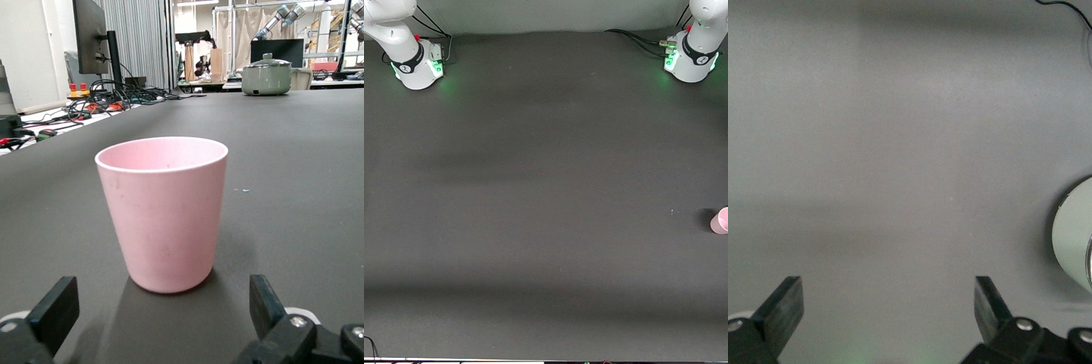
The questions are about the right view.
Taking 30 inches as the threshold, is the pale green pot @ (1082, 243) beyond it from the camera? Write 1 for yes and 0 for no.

0

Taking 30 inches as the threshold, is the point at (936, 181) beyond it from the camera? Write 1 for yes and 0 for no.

0

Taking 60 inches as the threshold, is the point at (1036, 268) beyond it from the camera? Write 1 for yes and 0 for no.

0

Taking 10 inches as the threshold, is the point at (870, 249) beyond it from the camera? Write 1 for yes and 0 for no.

1

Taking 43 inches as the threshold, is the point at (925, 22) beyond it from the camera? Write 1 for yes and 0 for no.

0

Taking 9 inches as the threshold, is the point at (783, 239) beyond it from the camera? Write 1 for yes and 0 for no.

1

